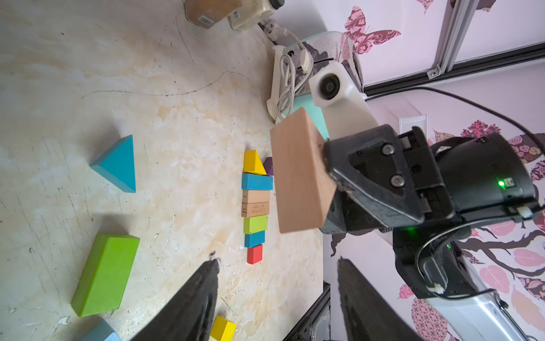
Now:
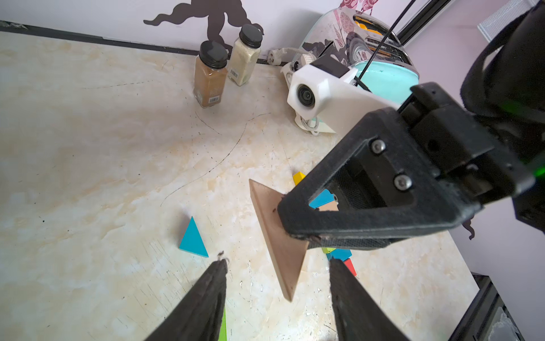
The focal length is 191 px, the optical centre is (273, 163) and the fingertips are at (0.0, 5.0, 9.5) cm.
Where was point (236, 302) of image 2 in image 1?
[142, 255]
